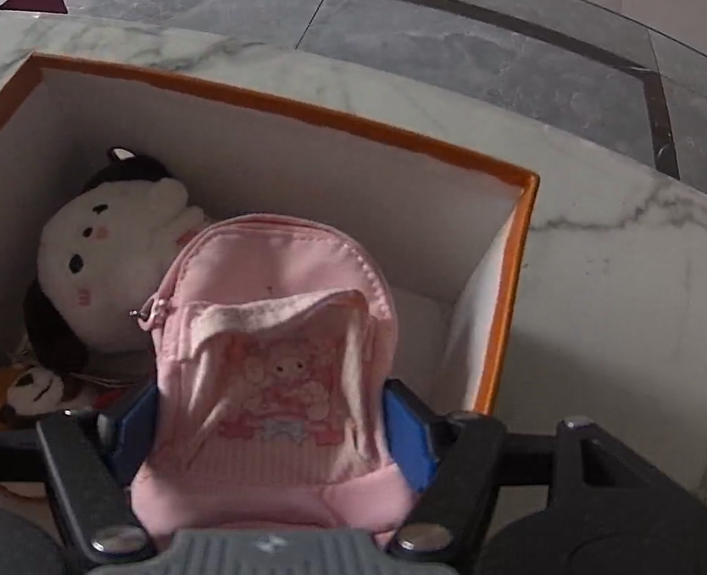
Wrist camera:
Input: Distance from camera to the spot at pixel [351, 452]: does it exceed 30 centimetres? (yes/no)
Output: no
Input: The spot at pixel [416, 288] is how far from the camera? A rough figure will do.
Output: 26 centimetres
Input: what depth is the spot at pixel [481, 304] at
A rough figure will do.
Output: 19 centimetres
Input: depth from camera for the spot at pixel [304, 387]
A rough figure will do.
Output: 13 centimetres
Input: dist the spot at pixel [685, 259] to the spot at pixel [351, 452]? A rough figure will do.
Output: 29 centimetres
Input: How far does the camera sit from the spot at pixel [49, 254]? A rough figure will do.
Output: 19 centimetres
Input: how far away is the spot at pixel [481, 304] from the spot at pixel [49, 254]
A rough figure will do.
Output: 17 centimetres
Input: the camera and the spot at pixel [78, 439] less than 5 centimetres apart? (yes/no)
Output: no
